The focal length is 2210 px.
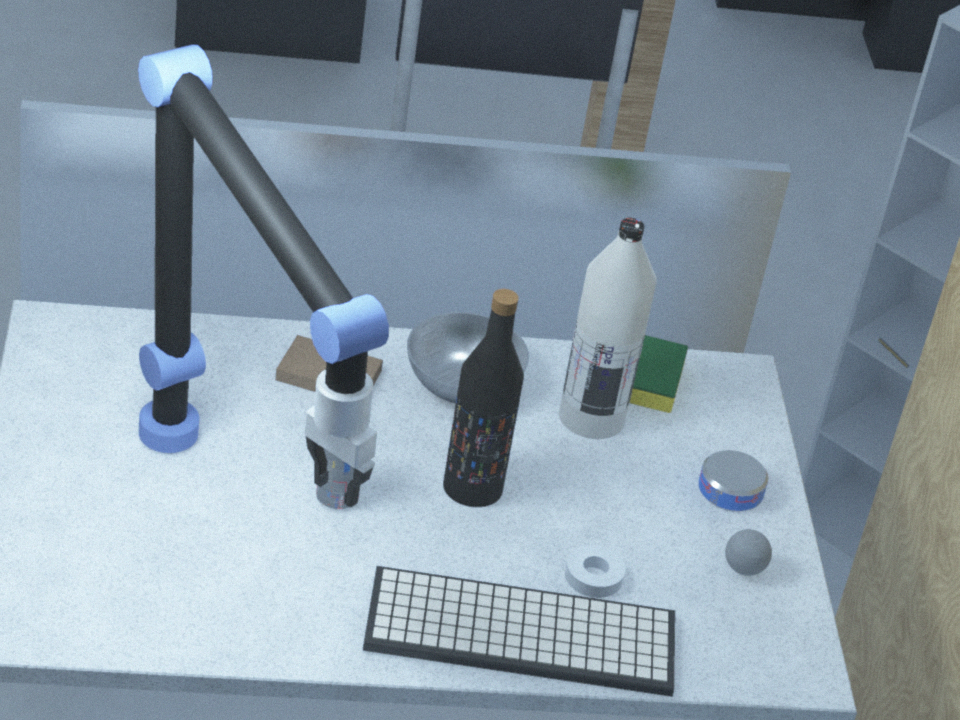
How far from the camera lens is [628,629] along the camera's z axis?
2578mm

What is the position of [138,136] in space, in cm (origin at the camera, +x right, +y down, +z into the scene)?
(-46.0, -30.1, 298.2)

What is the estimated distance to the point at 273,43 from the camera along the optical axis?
16.859 feet

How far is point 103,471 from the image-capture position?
2.69 metres

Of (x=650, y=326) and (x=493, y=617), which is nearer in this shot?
(x=493, y=617)

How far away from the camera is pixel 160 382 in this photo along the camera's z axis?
2657mm

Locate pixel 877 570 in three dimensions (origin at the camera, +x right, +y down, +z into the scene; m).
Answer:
(0.576, 0.305, 3.204)

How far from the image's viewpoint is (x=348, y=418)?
91.63 inches

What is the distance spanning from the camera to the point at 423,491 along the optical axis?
2.74 metres

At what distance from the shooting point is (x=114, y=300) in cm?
315.5

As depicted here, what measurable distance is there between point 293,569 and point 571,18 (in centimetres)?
159.0

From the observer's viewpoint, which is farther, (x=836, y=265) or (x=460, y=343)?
(x=836, y=265)

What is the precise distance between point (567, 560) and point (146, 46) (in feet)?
9.18

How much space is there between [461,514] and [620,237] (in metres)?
0.39

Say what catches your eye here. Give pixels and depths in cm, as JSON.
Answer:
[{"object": "can", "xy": [733, 480], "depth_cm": 278.1}, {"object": "bottle", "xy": [608, 336], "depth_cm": 275.6}]

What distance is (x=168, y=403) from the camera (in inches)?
106.31

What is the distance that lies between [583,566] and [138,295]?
2.825ft

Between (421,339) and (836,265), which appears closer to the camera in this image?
(421,339)
